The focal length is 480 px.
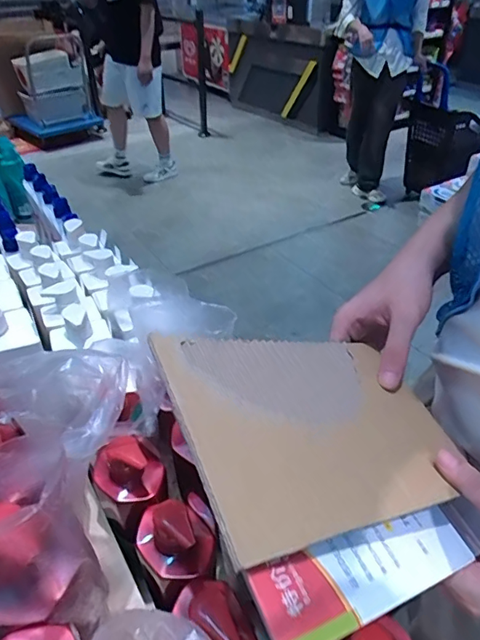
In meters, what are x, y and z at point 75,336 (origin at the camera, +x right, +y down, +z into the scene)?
(-0.228, 0.023, 0.660)

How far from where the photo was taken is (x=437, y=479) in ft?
1.137

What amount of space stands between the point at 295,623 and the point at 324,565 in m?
0.044

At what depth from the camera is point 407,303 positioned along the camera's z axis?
1.393ft

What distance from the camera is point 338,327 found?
1.463 ft

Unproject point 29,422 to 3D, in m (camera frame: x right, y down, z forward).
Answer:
(-0.171, 0.083, 0.387)

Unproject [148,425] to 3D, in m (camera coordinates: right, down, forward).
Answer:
(-0.096, 0.111, 0.502)

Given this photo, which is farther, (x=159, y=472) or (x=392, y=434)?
(x=159, y=472)

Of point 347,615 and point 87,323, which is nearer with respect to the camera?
point 347,615

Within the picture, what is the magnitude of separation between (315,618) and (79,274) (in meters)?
0.707

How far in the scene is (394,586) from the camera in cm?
28.3

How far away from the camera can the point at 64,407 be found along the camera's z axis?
37.9 cm

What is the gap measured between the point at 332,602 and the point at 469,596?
5.25 inches

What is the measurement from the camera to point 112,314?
0.729m

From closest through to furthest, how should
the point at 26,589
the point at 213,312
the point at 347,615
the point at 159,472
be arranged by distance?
the point at 347,615 → the point at 26,589 → the point at 159,472 → the point at 213,312

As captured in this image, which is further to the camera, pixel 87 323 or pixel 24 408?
pixel 87 323

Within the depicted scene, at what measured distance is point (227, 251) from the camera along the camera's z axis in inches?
109.19

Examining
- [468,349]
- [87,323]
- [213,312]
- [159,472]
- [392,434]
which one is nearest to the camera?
[392,434]

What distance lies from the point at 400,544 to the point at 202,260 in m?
2.397

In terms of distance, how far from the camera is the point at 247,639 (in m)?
0.380

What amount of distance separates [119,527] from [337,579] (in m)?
0.346

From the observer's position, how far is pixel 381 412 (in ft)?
1.254

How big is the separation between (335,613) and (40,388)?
270 mm
